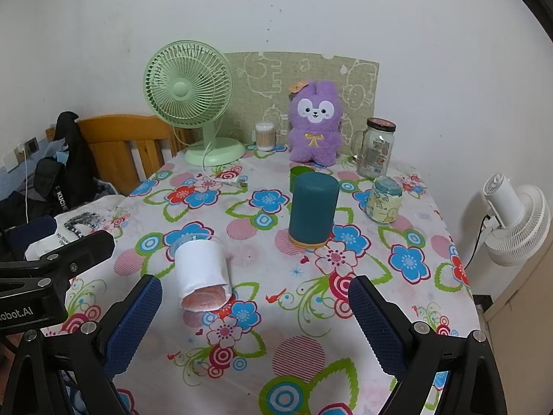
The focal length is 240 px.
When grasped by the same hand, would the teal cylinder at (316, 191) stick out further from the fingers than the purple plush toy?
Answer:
No.
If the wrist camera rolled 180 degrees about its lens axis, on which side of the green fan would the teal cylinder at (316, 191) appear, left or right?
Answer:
Left.
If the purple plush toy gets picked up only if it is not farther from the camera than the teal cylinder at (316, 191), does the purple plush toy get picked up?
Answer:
No.
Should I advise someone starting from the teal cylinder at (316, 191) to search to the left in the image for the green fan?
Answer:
Yes.
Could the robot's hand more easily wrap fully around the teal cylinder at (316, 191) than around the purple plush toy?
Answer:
Yes.
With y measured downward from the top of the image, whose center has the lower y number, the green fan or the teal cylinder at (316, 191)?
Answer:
The green fan.
